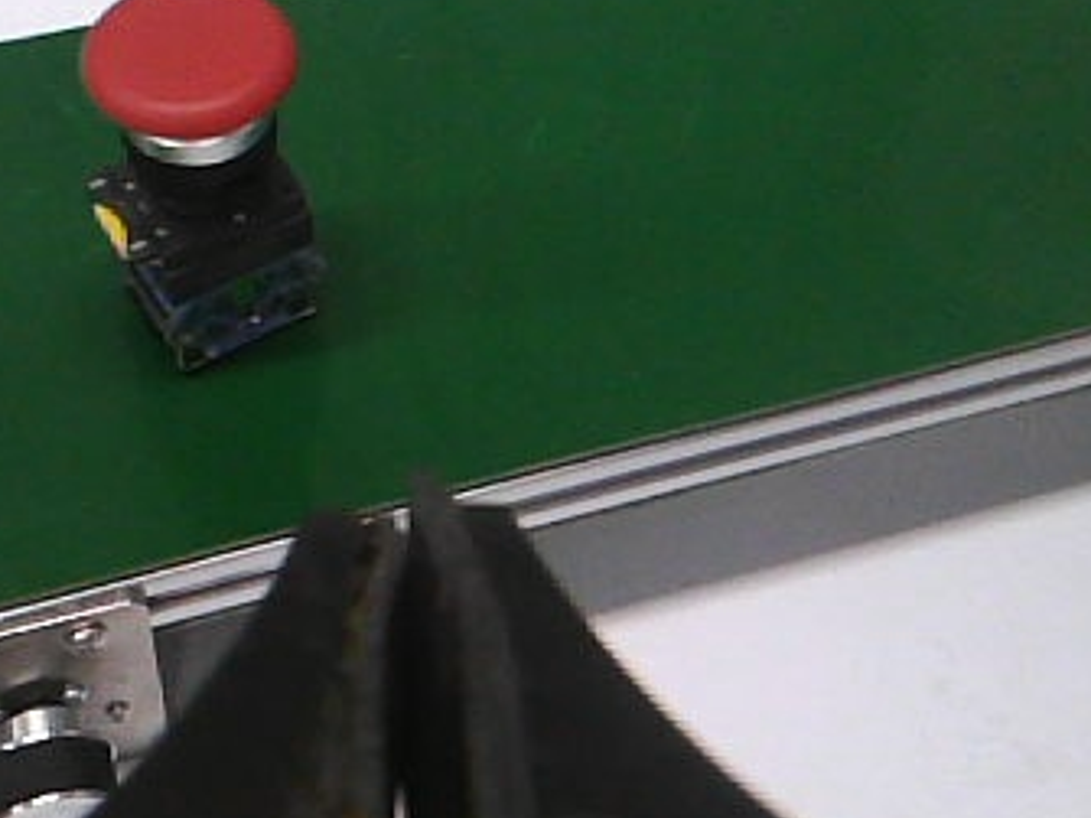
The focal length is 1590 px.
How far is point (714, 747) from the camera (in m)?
0.353
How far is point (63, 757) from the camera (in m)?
0.303
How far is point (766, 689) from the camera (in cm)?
36.1
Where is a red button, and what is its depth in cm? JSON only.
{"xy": [193, 57], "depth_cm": 27.8}
